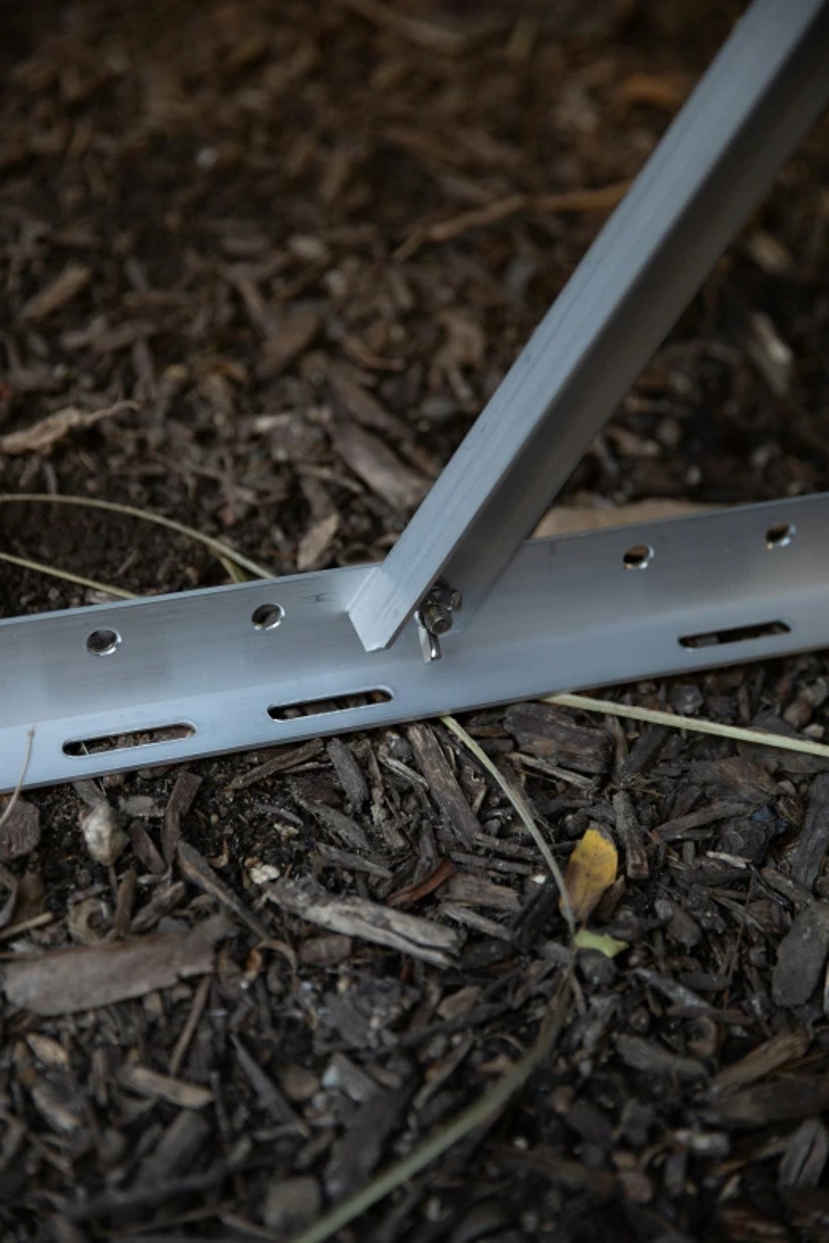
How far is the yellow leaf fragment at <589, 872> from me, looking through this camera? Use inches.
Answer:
14.4 in.
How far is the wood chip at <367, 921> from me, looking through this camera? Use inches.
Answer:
14.0 in.
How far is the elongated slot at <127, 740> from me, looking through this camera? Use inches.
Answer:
15.0 in.
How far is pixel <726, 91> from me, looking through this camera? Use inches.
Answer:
13.1 in.
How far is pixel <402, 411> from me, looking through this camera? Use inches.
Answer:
19.0 in.
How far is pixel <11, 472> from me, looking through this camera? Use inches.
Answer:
17.4 in.
